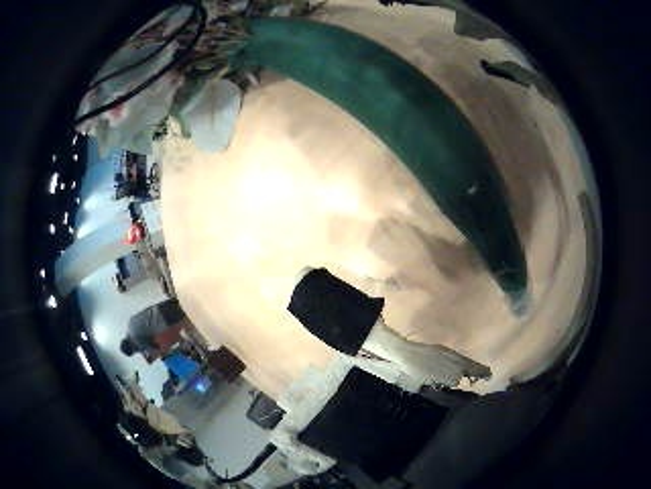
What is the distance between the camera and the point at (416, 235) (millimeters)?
About 81 mm.
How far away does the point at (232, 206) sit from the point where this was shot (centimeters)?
About 13.6 cm.
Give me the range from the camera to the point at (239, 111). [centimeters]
About 9.8 cm.
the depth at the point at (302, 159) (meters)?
About 0.094 m.
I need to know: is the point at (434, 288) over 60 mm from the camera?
Yep.
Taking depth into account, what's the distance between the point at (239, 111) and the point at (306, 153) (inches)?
About 3.4 in.
